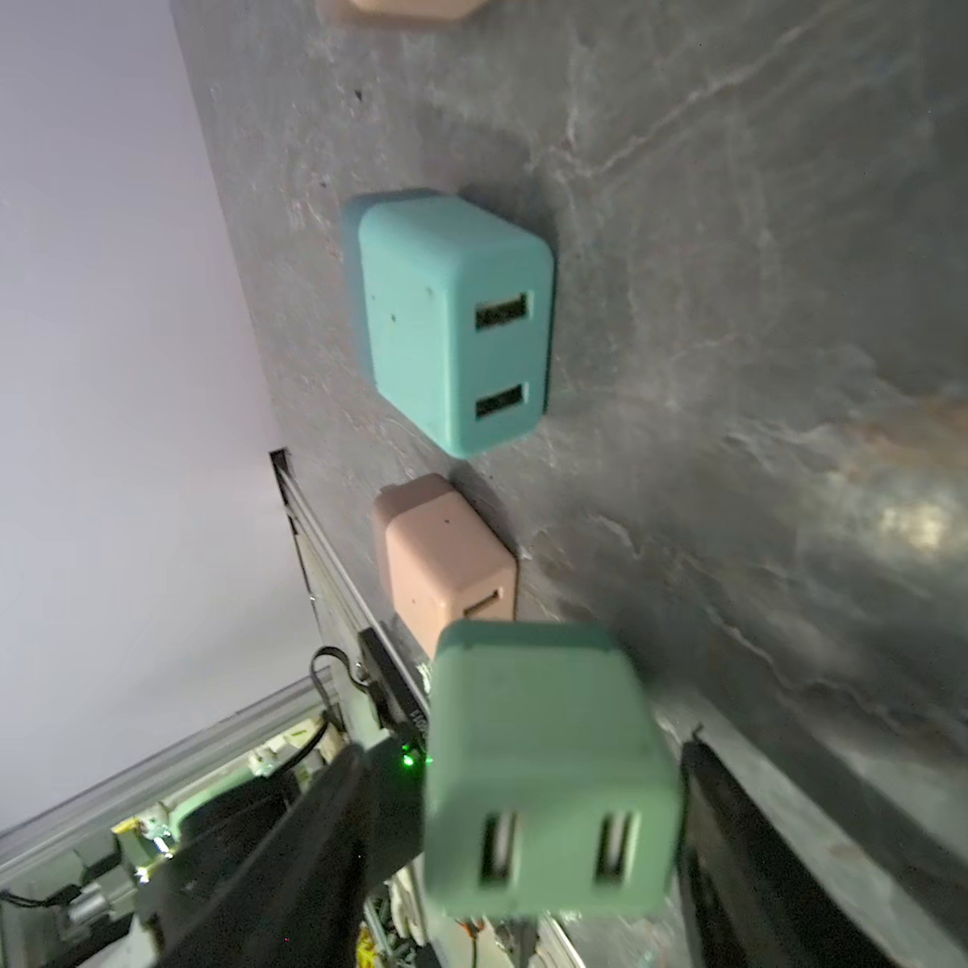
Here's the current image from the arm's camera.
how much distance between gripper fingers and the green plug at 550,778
~15 mm
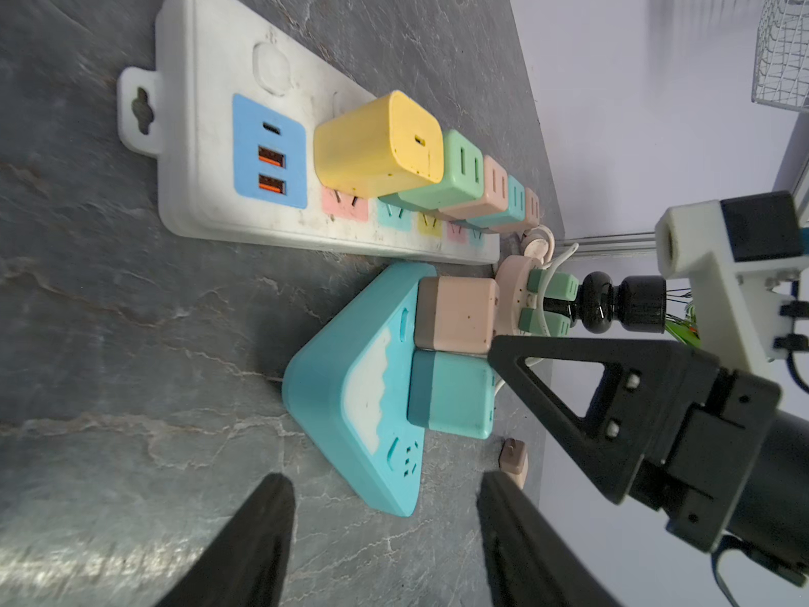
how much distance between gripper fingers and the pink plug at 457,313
~115 mm
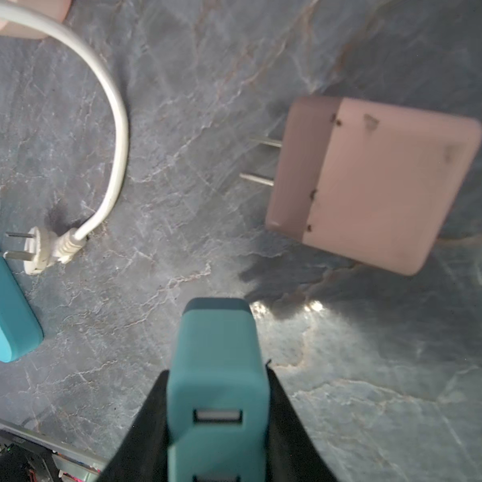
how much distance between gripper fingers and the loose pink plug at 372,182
~80 mm
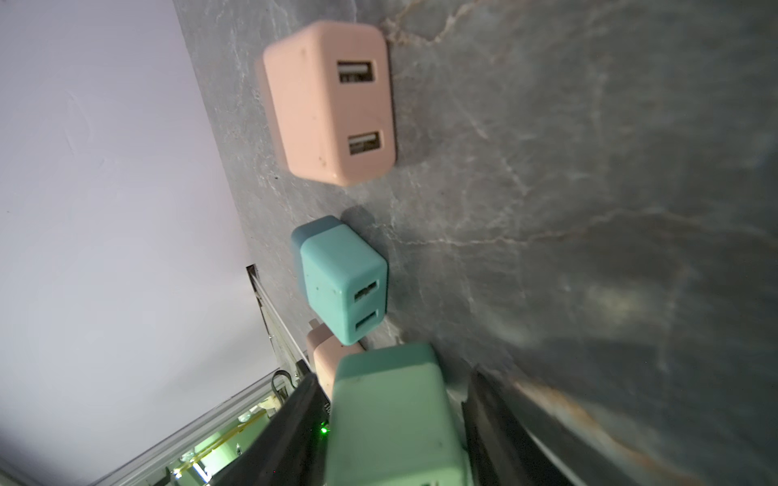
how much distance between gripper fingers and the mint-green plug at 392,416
~9 mm
